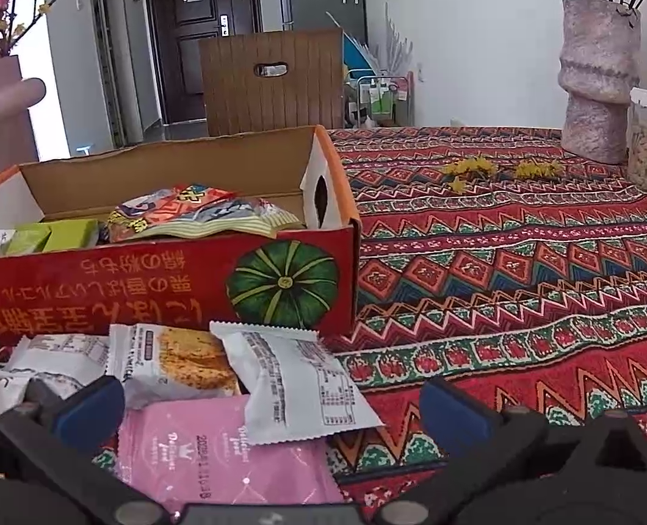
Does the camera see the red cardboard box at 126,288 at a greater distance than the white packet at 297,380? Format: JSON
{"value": true}
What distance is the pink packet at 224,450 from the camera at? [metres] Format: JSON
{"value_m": 0.16}
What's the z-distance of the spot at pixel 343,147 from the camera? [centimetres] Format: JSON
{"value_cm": 61}
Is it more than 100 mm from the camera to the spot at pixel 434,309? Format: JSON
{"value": true}
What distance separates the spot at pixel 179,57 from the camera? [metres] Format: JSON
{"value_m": 4.30}
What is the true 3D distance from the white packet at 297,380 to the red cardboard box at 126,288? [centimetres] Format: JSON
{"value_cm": 11}
